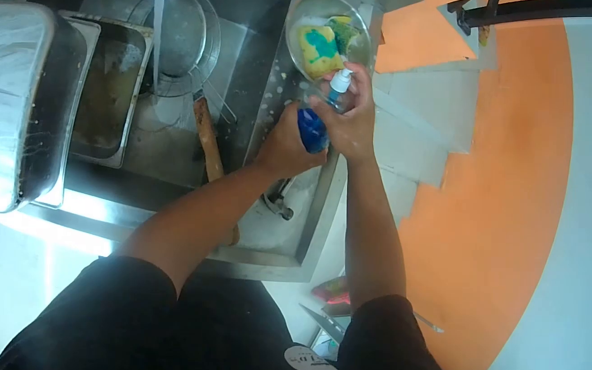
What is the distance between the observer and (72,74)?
0.28m

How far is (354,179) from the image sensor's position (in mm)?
427

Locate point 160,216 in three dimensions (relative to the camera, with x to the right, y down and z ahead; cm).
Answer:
(-15.6, 3.9, 29.4)

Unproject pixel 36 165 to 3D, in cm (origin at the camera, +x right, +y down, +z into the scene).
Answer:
(-33.5, -1.6, 24.2)

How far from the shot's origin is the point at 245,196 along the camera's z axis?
0.39 meters

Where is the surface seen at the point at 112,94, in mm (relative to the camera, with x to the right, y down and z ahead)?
(-460, -223, 561)

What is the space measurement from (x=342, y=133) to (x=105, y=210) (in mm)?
415

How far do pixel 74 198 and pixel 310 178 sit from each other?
0.46m

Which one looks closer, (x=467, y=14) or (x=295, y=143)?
(x=295, y=143)

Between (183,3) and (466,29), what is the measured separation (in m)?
0.72

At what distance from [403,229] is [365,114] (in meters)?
1.54

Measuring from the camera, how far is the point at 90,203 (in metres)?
0.38

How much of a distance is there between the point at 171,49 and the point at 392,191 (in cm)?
144.9

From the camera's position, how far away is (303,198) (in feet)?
1.91

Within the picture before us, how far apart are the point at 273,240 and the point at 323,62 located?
1.219ft

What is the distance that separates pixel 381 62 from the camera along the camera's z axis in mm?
931

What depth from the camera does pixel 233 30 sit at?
0.71 metres

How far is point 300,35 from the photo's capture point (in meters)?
0.47

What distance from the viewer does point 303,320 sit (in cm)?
166.6
